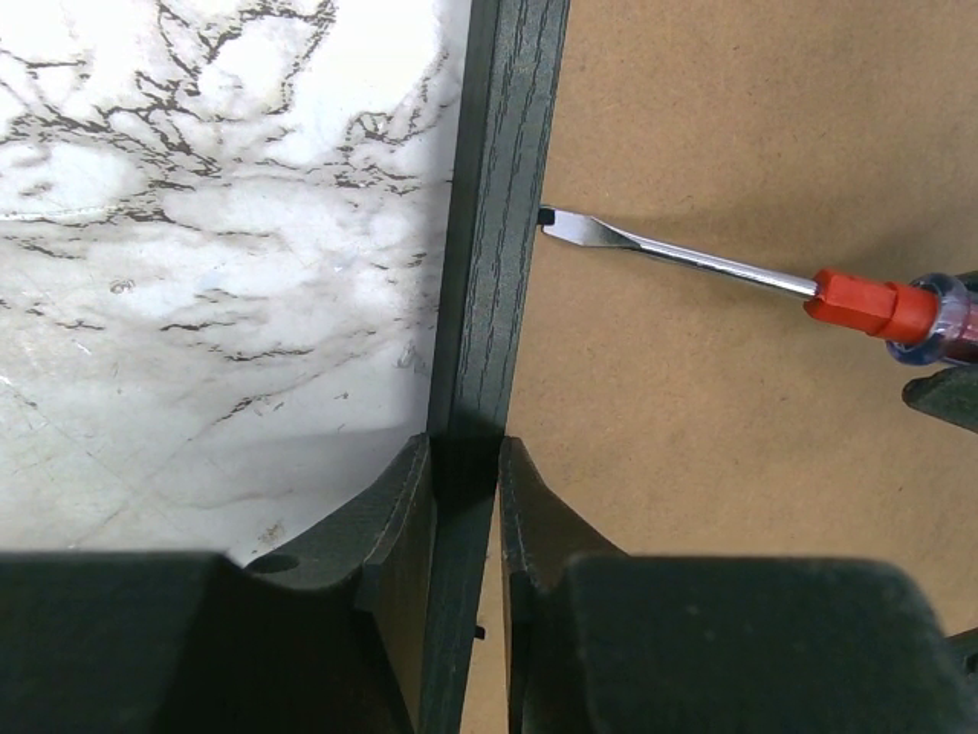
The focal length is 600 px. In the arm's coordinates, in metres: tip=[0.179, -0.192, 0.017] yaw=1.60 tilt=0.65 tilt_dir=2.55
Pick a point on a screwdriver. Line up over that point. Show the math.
Screwdriver: pixel (925, 320)
Where the gripper would land: (466, 450)
Error right in the image ~ 0.084 m
Error up in the image ~ 0.038 m
Image right, in the arm's axes = (cos(yaw), sin(yaw)) = (cos(1.60), sin(1.60)) = (-0.029, 1.000)
Image up, in the arm's axes = (-sin(yaw), cos(yaw)) = (-1.000, -0.029)
Move = error right * image right + error up * image up = 0.084 * (-0.029, 1.000) + 0.038 * (-1.000, -0.029) = (-0.040, 0.083) m
New position = tip + move = (0.179, -0.192) + (-0.040, 0.083) = (0.139, -0.109) m
Distance to move = sqrt((-0.040)**2 + 0.083**2) = 0.092 m
Lined up to begin with (within 0.02 m)? 0.092 >= 0.02, so no
